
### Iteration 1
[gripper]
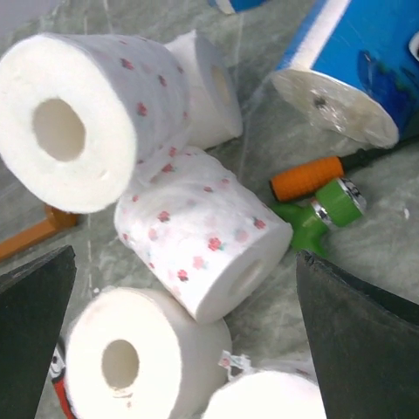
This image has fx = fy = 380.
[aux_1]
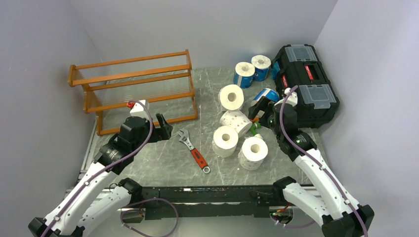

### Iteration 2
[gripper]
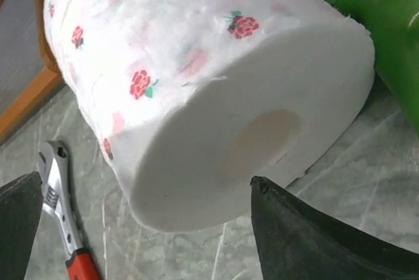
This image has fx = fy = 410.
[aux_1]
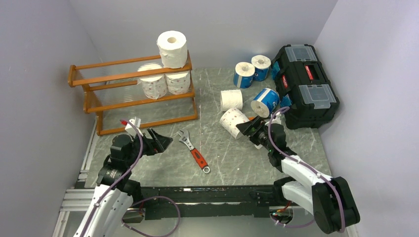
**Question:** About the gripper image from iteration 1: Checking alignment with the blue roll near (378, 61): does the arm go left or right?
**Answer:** Right

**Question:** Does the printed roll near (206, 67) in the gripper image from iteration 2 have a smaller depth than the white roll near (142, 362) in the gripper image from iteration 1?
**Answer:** Yes

